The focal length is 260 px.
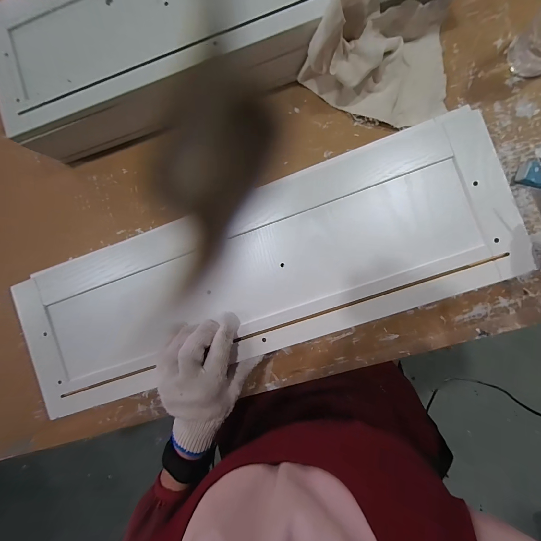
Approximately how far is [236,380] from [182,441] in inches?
3.69

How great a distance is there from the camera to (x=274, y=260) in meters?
0.301

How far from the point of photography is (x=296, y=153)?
372 millimetres

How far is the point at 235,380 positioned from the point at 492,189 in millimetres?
347

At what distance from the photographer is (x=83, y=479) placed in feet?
4.883

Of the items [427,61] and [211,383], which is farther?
[427,61]

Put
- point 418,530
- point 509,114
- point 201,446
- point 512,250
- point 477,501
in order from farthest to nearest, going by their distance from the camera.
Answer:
point 477,501 → point 509,114 → point 201,446 → point 512,250 → point 418,530

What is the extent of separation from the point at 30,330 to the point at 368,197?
45.2 cm

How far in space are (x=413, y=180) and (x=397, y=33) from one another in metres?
0.222

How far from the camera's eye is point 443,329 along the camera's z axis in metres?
0.359

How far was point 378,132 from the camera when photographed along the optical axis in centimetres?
35.8

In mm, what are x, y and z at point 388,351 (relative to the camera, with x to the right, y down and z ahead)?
(168, 114, 370)

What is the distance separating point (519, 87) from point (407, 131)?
207mm

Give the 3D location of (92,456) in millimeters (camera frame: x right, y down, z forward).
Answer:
(-1011, 1052, 1500)

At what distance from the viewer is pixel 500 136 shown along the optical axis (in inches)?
13.44

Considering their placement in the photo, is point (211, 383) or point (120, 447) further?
point (120, 447)

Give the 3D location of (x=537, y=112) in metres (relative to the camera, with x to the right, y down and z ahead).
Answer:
(0.354, -0.210, 0.334)

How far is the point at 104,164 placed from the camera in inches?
15.73

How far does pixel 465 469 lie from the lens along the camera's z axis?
1.113 m

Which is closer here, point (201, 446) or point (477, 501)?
point (201, 446)

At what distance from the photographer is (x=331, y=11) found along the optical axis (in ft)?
0.822

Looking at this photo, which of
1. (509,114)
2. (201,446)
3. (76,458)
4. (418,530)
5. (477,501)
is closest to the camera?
(418,530)

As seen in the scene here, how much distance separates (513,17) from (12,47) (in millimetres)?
666
